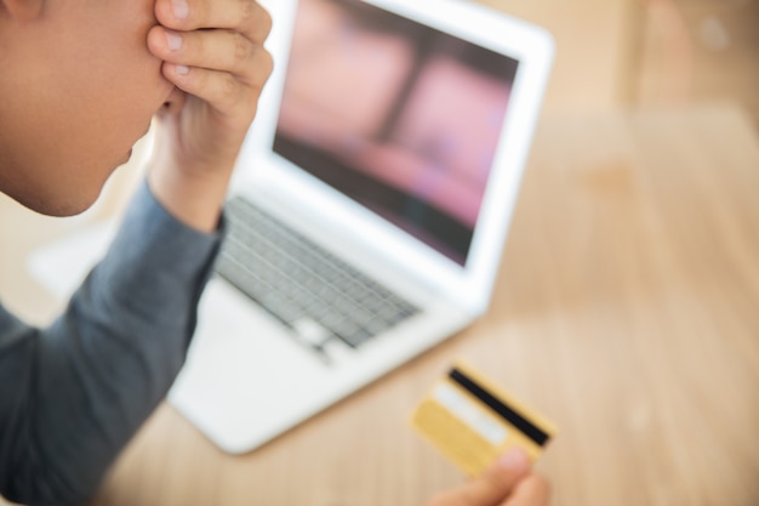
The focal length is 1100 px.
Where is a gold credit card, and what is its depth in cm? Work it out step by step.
Location: (478, 421)
Endpoints: (417, 405), (548, 439)
Span in the image = √((548 − 417)² + (439 − 405)²) = 135 px
Physical span ≈ 8.0 cm
Depth = focal length × physical span ÷ span in the image = 1100 × 8.0 ÷ 135 = 65.2 cm
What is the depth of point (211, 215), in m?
0.66
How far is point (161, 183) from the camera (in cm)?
65.5
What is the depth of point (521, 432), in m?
0.64
